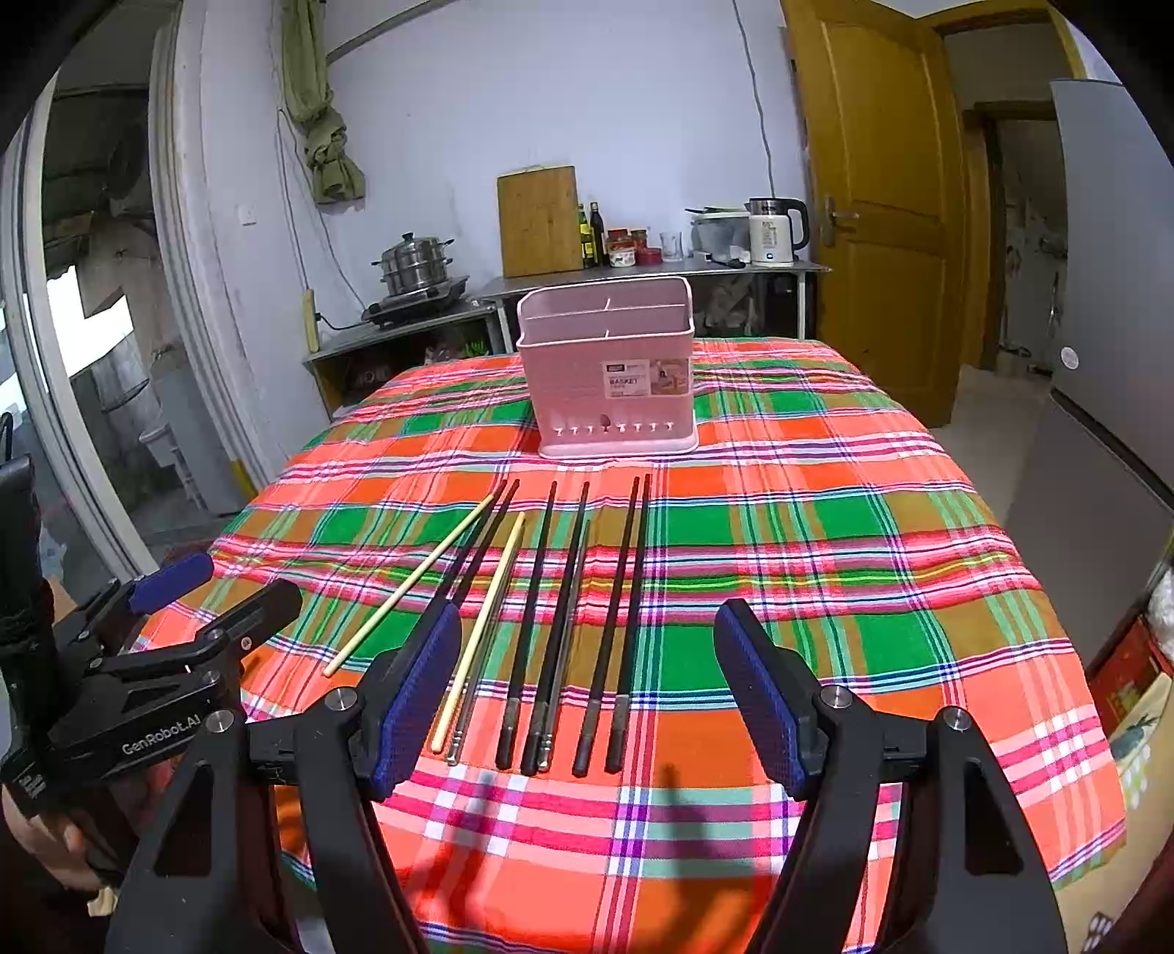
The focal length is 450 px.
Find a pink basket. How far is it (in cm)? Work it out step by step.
Pixel: (605, 349)
Opposite edges: (525, 372), (691, 364)
Apparent size = sqrt((691 - 525)^2 + (372 - 364)^2) = 166 px
Real size: about 13.8 cm
Depth = focal length * real size / apparent size = 450 * 13.8 / 166 = 37.4 cm
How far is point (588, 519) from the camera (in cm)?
32.8
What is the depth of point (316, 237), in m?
1.327
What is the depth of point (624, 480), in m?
0.365
